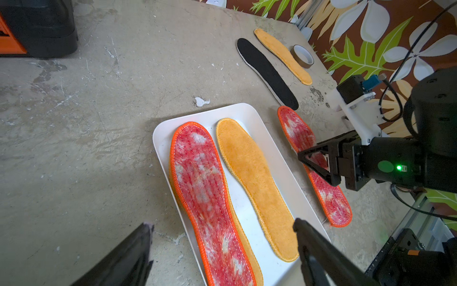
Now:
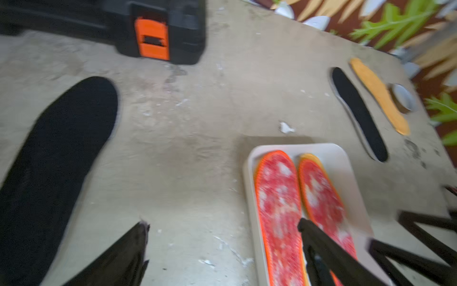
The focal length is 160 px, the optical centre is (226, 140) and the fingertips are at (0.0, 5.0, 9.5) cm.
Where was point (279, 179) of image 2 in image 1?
[195, 148]
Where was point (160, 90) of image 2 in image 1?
[29, 92]
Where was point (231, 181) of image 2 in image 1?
[147, 167]
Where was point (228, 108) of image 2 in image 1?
[130, 95]
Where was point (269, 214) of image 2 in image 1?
[189, 184]
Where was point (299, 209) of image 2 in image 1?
[219, 170]
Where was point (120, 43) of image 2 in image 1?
out of view
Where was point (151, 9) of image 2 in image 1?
out of view
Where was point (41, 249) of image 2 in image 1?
out of view
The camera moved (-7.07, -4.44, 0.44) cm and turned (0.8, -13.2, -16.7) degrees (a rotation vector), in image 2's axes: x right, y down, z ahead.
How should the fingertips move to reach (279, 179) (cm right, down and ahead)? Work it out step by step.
Match in image 1: (195, 148)
Lens distortion: small
Without the rotation = (195, 148) rotated by (-0.8, 13.2, 16.7) degrees = (230, 146)
Parallax in x = 230 − 279 = -49 px
Pixels from centre = 230 − 226 = 4 px
Depth = (focal length × move right − pixels from centre × move ahead) / parallax = (160 × (-7.07) − 4 × 0.44) / (-49) = (-1131.2 − 1.76) / (-49) = -1132.96 / (-49) = 23.1 cm
Right of the camera ≈ 7.5 cm
Down from the camera ≈ 5.3 cm
From the fingertips = (right, down, depth) − fingertips = (7.5, 5.3, 23.1) − (0.0, 5.0, 9.5) = (7.5, 0.3, 13.6) cm
Is that point where the fingertips would close? no
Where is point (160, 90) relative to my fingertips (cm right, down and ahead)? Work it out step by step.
Match in image 1: (29, 92)
Lens distortion: small
Without the rotation = (29, 92) rotated by (-0.8, 13.2, 16.7) degrees = (118, 64)
Parallax in x = 118 − 160 = -42 px
Pixels from centre = 118 − 226 = -108 px
Depth = (focal length × move right − pixels from centre × move ahead) / parallax = (160 × (-7.07) − (-108) × 0.44) / (-42) = (-1131.2 − (-47.52)) / (-42) = -1083.68 / (-42) = 25.8 cm
Right of the camera ≈ -10.6 cm
Down from the camera ≈ -7.5 cm
From the fingertips = (right, down, depth) − fingertips = (-10.6, -7.5, 25.8) − (0.0, 5.0, 9.5) = (-10.6, -12.5, 16.3) cm
Is that point where the fingertips would close? no
